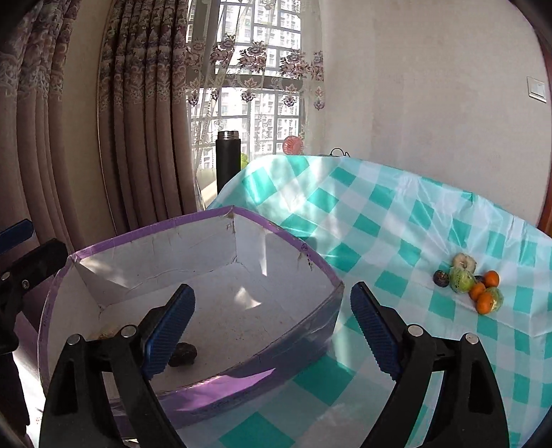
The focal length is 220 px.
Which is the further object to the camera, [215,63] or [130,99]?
[215,63]

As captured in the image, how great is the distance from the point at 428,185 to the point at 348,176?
214 millimetres

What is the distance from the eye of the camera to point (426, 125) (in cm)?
76.9

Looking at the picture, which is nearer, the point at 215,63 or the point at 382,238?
the point at 382,238

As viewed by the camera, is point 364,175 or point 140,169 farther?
point 140,169

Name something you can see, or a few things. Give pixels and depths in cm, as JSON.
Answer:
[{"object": "dark round fruit", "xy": [183, 353], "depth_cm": 20.8}, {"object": "teal-and-white checked tablecloth", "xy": [379, 213], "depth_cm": 48.1}]

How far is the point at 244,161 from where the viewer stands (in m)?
1.027

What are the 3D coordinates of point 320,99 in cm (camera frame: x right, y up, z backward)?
(24.7, 68.7, -104.3)

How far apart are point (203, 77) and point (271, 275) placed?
0.958 m

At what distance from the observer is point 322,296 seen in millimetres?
232

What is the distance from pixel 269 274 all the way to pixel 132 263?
229mm

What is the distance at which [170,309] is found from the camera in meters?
0.085

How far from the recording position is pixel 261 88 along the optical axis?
39.76 inches

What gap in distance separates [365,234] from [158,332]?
425 millimetres

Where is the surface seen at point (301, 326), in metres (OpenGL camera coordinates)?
(0.020, -0.080, -0.157)

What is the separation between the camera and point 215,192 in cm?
74.7

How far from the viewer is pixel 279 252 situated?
303 mm

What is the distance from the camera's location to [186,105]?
68.3 cm
